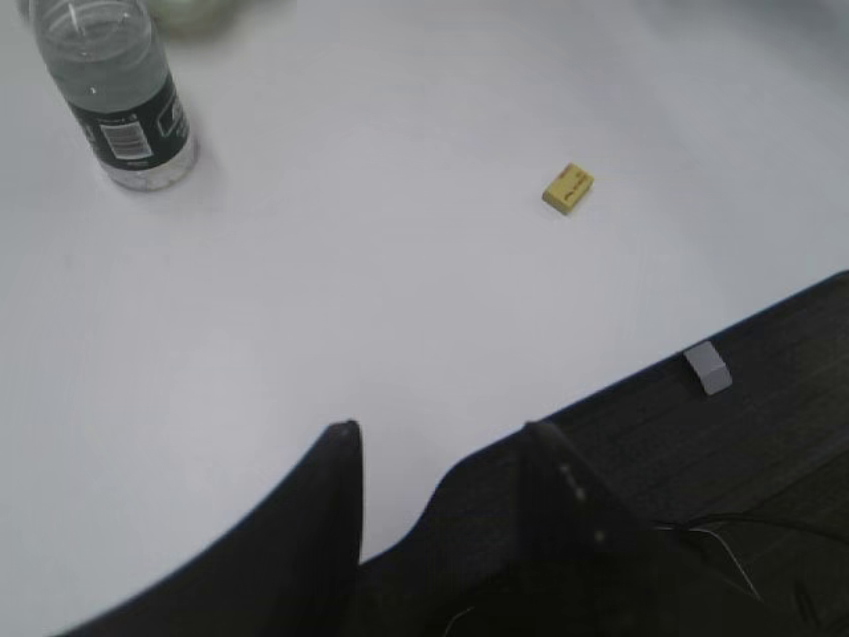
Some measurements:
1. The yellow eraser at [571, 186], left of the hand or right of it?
Right!
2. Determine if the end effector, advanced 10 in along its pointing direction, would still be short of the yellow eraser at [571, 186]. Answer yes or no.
yes
